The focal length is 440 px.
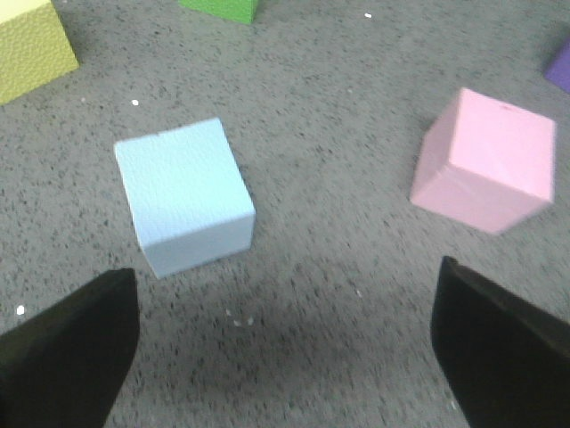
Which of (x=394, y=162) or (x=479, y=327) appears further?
(x=394, y=162)

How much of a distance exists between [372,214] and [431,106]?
0.111m

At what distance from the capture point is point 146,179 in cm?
22.5

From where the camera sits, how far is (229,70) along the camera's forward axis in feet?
1.103

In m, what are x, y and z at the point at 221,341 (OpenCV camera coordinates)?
(-0.037, 0.085, 0.254)

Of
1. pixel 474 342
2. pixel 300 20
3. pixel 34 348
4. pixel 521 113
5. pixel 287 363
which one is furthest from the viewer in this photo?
pixel 300 20

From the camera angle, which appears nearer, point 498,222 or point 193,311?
point 193,311

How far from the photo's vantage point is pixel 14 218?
0.267m

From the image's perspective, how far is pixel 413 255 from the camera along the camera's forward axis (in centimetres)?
29.2

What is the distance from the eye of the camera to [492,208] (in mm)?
277

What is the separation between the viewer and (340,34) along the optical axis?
368 mm

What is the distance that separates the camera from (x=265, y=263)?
0.907 ft

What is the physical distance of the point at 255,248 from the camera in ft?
0.918

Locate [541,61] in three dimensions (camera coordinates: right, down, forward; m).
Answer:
(0.224, -0.115, 0.385)

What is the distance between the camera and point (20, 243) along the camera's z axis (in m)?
0.262

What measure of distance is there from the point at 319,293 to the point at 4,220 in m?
0.197

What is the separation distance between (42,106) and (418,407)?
307 millimetres

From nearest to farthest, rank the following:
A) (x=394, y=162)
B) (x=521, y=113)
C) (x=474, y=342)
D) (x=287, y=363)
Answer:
(x=474, y=342)
(x=287, y=363)
(x=521, y=113)
(x=394, y=162)

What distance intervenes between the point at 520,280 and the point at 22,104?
1.170ft

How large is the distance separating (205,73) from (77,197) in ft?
0.422

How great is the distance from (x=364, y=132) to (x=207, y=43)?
0.141 m

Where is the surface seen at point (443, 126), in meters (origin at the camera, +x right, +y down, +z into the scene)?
(0.105, -0.045, 0.292)

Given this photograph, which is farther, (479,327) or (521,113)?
(521,113)
